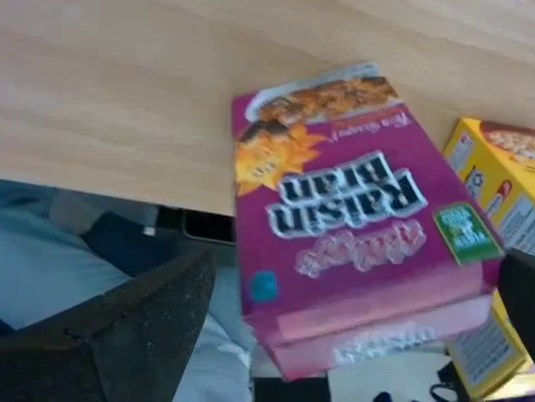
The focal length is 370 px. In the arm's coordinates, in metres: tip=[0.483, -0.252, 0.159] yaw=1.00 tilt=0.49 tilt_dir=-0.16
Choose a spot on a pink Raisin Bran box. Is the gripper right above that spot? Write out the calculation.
Pink Raisin Bran box: at (353, 206)
Where the gripper would land: (357, 263)
Error right in the image ≈ 0.003 m
Error up in the image ≈ 0.007 m
Image right, in the arm's axes = (cos(yaw), sin(yaw)) = (cos(1.00), sin(1.00)) = (0.540, 0.841)
Image up, in the arm's axes = (-sin(yaw), cos(yaw)) = (-0.841, 0.540)
Move = error right * image right + error up * image up = 0.003 * (0.540, 0.841) + 0.007 * (-0.841, 0.540) = (-0.004, 0.006) m
Goal = tip + move = (0.483, -0.252) + (-0.004, 0.006) = (0.479, -0.246) m
Length of the move = sqrt((-0.004)^2 + 0.006^2) = 0.007 m
Lined up (within 0.02 m)? 0.007 < 0.02, so yes
